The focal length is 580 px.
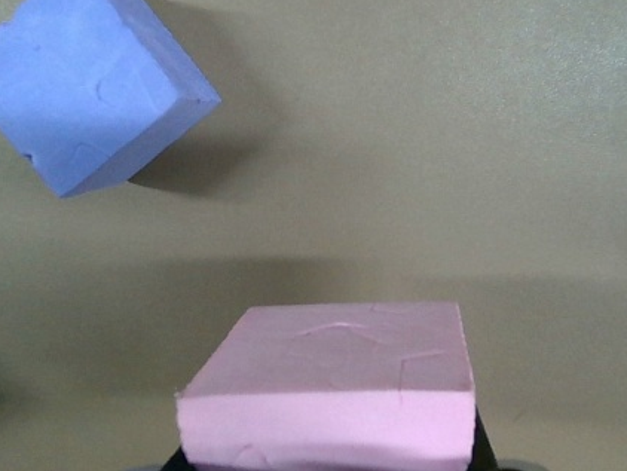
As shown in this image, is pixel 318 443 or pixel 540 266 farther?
pixel 540 266

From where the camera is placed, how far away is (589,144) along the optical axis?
249 mm

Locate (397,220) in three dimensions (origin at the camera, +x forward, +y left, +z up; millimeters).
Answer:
(266, -40, 7)

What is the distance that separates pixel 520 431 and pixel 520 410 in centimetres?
1.1

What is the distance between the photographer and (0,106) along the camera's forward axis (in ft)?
0.702

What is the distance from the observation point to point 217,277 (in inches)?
11.03

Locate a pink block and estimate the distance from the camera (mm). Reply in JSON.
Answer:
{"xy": [330, 427], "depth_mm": 118}

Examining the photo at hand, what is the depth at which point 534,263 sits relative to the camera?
0.864 ft

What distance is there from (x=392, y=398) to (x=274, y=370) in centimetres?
3.0

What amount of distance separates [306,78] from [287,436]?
176 millimetres

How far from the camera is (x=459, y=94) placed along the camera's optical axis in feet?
0.823

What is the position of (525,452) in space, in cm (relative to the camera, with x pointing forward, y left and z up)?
(28.4, -10.7, -11.0)

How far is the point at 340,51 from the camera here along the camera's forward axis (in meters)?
0.253

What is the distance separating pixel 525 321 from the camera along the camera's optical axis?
0.270 meters

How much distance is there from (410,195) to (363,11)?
8.5 cm

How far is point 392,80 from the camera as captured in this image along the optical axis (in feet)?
0.830

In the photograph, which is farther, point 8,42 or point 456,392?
point 8,42

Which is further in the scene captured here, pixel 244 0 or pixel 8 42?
pixel 244 0
